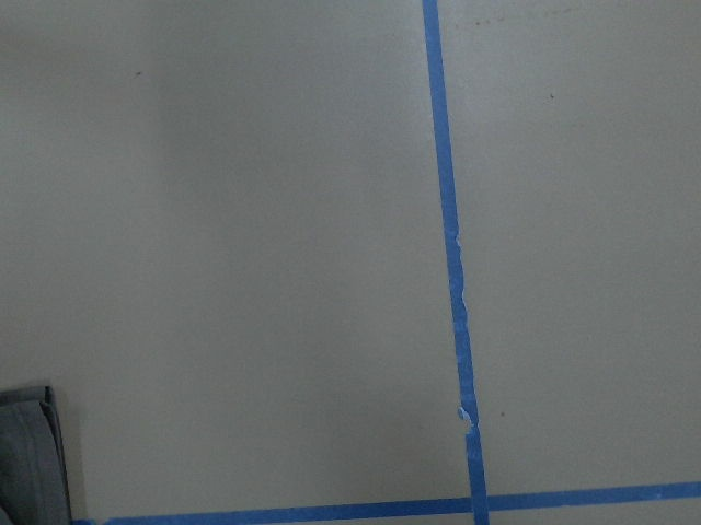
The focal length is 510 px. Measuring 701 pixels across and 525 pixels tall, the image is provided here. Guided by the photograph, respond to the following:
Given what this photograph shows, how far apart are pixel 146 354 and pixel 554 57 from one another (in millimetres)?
352

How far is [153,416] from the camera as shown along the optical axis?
0.357 m

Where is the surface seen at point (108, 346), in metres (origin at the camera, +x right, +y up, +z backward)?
(-0.174, -0.061, -0.363)

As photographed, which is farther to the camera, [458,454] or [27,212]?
[27,212]

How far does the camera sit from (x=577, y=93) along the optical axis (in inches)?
13.51

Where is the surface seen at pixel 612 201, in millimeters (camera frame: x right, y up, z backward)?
(174, 39, -337)

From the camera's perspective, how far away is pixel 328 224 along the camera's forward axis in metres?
0.354

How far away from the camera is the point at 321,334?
1.147 feet

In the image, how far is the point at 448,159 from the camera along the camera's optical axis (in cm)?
34.9

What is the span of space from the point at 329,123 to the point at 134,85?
0.489ft

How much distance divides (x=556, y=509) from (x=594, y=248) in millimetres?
172

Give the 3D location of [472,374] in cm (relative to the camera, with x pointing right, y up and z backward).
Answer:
(8.1, -7.6, -33.8)

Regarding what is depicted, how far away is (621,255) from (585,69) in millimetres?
129

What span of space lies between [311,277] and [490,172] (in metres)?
0.142

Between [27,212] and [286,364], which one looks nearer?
[286,364]

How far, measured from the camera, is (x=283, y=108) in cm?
36.2

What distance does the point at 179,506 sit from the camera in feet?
1.151

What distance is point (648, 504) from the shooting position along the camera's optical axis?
0.323m

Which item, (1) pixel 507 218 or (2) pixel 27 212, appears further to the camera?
(2) pixel 27 212

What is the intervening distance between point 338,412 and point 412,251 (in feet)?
0.398

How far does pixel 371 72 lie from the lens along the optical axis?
1.173 feet
